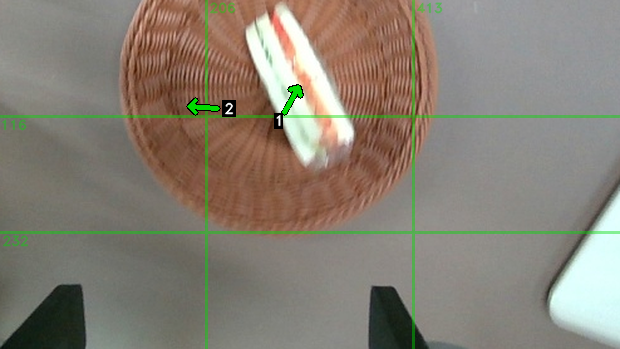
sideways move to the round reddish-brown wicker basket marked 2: Left: 6.5 cm
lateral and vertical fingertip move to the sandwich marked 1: Right: 4.0 cm and up: 5.2 cm
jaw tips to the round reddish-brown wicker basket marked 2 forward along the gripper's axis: 34.1 cm
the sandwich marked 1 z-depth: 40.8 cm
